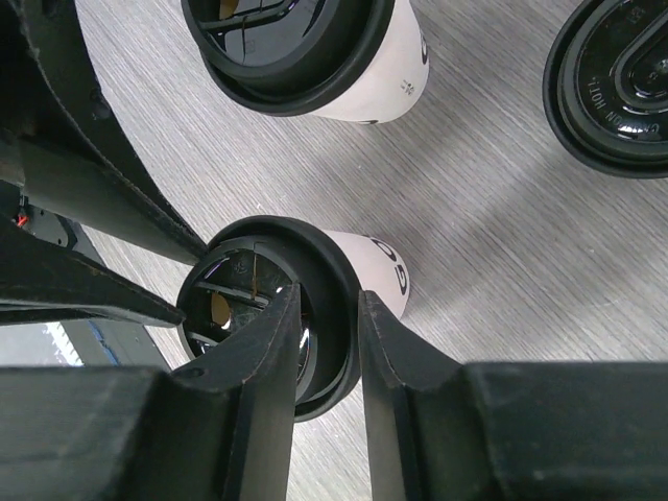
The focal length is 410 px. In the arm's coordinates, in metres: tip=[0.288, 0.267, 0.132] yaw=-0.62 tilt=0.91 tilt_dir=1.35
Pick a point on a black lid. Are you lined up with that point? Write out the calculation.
Black lid: at (279, 47)
Going straight down, the gripper lands at: (329, 299)
Offset right in the picture: about -0.016 m
Offset up in the picture: about 0.090 m
Picture right, in the arm's axes = (cos(yaw), sin(yaw)) = (cos(-0.62), sin(-0.62)) = (0.814, -0.581)
Picture up, in the arm's axes = (-sin(yaw), cos(yaw)) = (0.581, 0.814)
Move = offset right * picture right + offset up * picture up = -0.016 * (0.814, -0.581) + 0.090 * (0.581, 0.814) = (0.039, 0.083) m
Goal = tip + move = (0.288, 0.267) + (0.039, 0.083) = (0.327, 0.350) m
Distance to move = sqrt(0.039^2 + 0.083^2) = 0.092 m
Lined up (within 0.02 m)? 0.092 >= 0.02, so no
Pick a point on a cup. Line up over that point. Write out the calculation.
Cup: at (339, 60)
Going straight down, the gripper lands at: (329, 299)
Offset right in the picture: about 0.002 m
Offset up in the picture: about 0.087 m
Picture right, in the arm's axes = (cos(yaw), sin(yaw)) = (cos(-0.62), sin(-0.62)) = (0.814, -0.581)
Picture up, in the arm's axes = (-sin(yaw), cos(yaw)) = (0.581, 0.814)
Move = offset right * picture right + offset up * picture up = 0.002 * (0.814, -0.581) + 0.087 * (0.581, 0.814) = (0.052, 0.070) m
Goal = tip + move = (0.288, 0.267) + (0.052, 0.070) = (0.340, 0.337) m
Distance to move = sqrt(0.052^2 + 0.070^2) = 0.087 m
Already lined up (within 0.02 m)? 0.087 >= 0.02, so no
